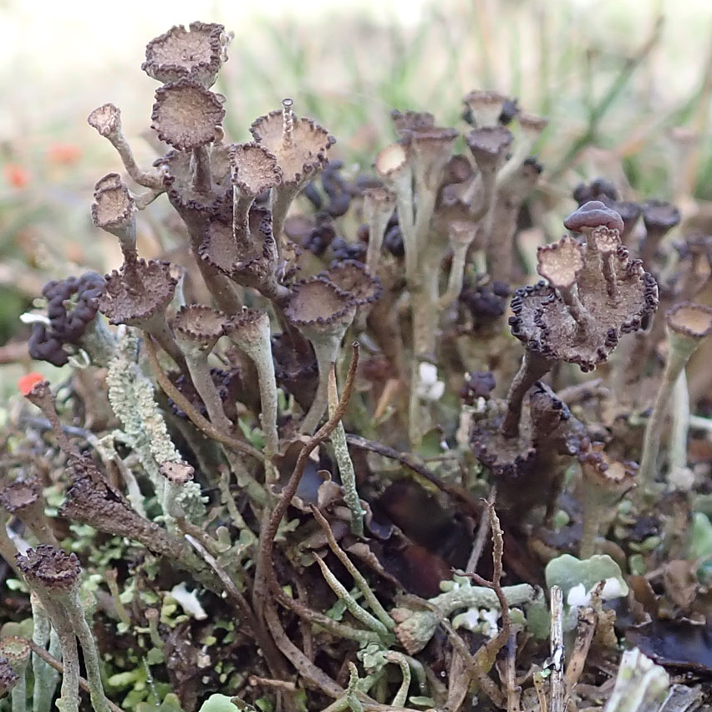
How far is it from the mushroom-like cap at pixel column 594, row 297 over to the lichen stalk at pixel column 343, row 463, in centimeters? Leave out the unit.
1.9
